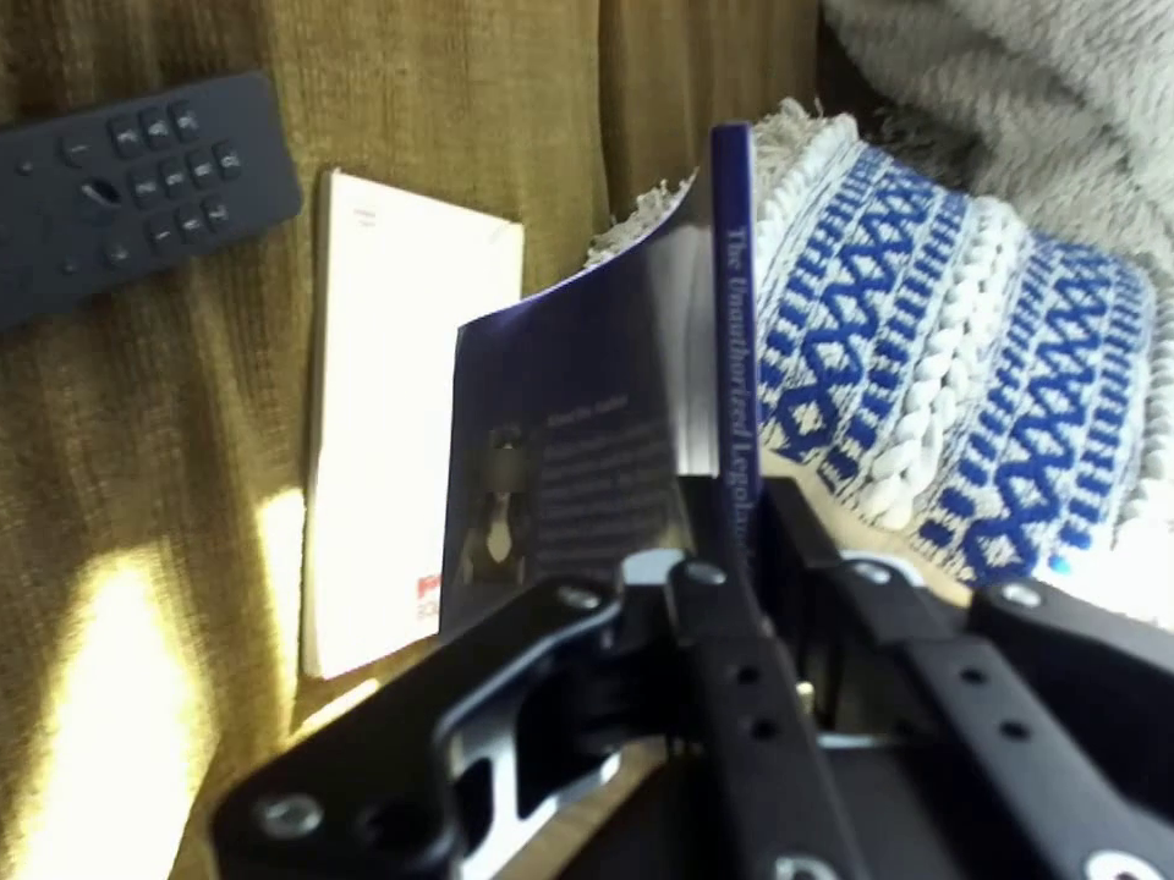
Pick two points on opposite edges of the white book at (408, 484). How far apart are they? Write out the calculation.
Real size ≈ 19.0 cm
Edges: (401, 647), (423, 196)
Apparent size = √((423 − 401)² + (647 − 196)²) = 452 px
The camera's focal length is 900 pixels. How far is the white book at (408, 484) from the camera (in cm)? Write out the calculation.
Distance from the camera = focal length × real size ÷ apparent size = 900 × 19.0 ÷ 452 = 37.8 cm
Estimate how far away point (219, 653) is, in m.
0.31
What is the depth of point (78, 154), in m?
0.23
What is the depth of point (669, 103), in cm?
59.2
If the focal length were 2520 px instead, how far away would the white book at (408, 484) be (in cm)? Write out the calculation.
Distance from the camera = focal length × real size ÷ apparent size = 2520 × 19.0 ÷ 452 = 105.9 cm
